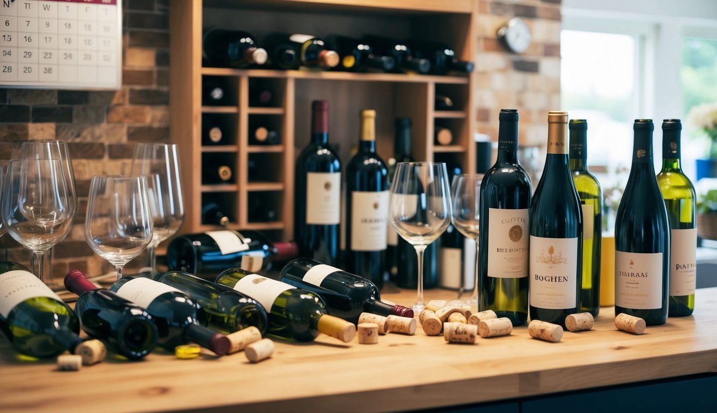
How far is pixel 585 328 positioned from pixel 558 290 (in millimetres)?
85

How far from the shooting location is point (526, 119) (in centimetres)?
246

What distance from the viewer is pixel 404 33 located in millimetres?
2033

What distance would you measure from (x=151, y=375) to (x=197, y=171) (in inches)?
31.3

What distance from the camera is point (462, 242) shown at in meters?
1.63

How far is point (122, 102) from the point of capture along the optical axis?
1809 mm

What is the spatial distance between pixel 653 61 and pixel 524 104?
4.77 feet

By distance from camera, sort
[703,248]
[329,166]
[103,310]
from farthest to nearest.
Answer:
[703,248], [329,166], [103,310]

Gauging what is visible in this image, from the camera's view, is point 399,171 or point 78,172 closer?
point 399,171

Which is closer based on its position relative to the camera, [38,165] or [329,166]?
[38,165]

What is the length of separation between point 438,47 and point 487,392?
3.66ft

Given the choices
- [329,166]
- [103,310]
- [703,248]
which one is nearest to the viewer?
[103,310]

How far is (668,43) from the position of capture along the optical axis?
139 inches

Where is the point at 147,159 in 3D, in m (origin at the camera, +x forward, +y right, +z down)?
(1.59, -0.48, -0.11)

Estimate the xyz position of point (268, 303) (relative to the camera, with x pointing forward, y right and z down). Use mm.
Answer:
(1069, -136, 147)

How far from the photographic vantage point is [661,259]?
1160 mm

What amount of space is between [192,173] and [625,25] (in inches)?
105

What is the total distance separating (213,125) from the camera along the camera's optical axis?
5.80ft

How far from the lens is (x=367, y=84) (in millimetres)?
2021

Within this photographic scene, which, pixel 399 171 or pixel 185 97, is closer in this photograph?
pixel 399 171

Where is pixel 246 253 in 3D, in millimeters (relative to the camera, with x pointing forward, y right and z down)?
(1576, -252, 104)

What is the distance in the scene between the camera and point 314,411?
842mm

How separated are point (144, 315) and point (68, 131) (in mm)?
986
